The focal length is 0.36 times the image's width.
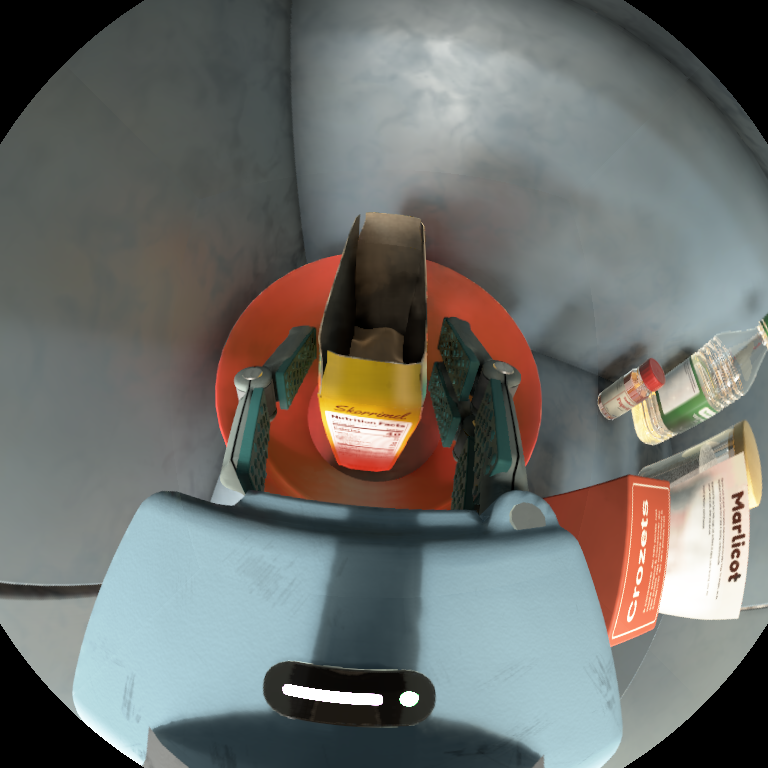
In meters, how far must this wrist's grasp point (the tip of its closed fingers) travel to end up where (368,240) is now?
0.09

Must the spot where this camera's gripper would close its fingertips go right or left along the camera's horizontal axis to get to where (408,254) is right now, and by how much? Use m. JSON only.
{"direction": "right", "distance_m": 0.021}

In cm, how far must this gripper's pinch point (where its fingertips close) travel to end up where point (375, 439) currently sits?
4.3

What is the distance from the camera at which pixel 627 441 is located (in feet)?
0.90

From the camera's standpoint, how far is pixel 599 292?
0.22 meters

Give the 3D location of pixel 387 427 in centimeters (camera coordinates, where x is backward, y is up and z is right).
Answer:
(-12.7, -2.0, 0.2)

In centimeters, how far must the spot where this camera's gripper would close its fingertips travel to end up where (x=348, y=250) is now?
6.2

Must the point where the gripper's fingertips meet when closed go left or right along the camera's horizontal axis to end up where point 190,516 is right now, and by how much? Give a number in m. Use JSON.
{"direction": "left", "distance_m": 0.025}

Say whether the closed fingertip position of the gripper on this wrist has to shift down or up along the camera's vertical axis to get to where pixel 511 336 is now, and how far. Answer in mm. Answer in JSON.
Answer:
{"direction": "up", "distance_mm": 29}

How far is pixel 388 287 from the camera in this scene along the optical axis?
0.20 meters

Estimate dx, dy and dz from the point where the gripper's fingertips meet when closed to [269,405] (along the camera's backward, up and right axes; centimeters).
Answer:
(3.3, -1.8, -3.9)

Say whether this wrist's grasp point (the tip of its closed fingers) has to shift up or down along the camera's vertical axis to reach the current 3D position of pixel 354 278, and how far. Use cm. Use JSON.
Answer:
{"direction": "up", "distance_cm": 6.6}

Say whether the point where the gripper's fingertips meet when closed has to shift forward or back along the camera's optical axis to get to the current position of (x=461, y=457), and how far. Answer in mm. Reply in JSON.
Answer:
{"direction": "back", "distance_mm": 31}

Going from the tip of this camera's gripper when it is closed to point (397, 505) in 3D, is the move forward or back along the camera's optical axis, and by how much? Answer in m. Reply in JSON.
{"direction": "forward", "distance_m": 0.058}

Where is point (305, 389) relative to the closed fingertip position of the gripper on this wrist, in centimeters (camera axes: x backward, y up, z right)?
(-13.1, -1.6, -7.3)

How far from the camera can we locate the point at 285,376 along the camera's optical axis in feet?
0.33

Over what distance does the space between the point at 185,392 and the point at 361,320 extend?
0.505 feet

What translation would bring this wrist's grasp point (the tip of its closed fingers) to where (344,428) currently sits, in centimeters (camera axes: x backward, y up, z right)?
(-0.4, -3.3, -1.5)

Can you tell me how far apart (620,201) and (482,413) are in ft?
0.79

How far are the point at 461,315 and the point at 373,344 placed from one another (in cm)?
9.1
